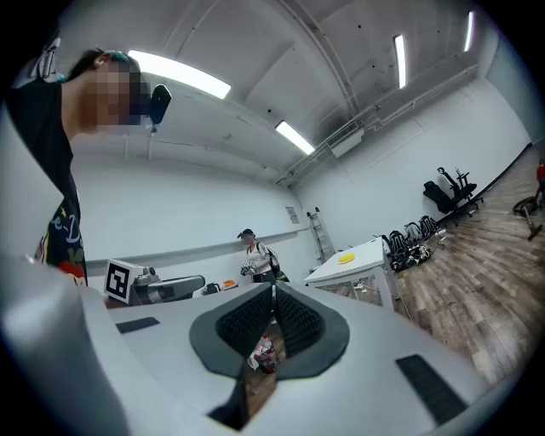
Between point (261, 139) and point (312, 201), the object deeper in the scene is point (312, 201).
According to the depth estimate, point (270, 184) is 3.72 meters from the camera.
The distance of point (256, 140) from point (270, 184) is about 1.39 meters.
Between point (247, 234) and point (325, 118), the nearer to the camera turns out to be point (247, 234).
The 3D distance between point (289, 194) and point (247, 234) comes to 2.61 meters.
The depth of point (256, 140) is 2.56 meters.
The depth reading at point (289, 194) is 4.24 meters.
